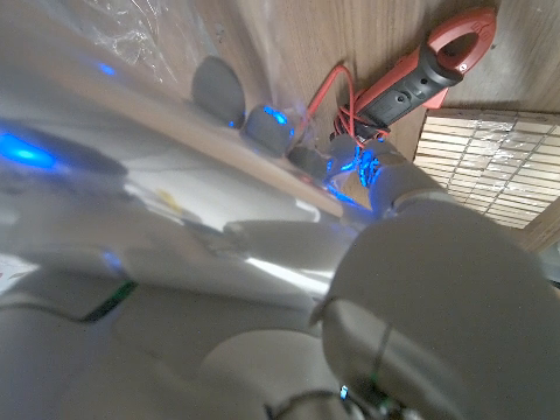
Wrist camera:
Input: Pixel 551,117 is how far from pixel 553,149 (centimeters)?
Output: approx. 3.6 cm
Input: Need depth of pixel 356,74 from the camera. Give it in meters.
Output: approx. 0.315 m
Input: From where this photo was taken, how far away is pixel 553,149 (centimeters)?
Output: approx. 28.2 cm
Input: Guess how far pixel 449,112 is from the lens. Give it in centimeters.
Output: approx. 29.8 cm
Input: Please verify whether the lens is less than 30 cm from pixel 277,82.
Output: no
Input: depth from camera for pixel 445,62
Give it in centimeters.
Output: approx. 24.5 cm
